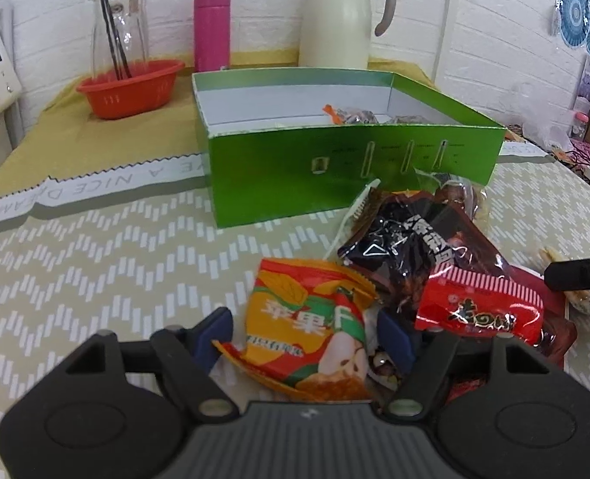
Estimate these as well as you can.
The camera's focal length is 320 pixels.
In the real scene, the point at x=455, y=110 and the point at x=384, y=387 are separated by 314 mm, point to point.
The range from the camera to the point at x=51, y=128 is 385 mm.
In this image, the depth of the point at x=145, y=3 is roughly 413 mm.
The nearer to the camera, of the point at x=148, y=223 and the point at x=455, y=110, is the point at x=148, y=223.
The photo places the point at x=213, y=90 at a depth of 336 mm.
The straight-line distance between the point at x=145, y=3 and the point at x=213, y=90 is 316 mm.
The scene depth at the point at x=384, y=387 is 126 mm.
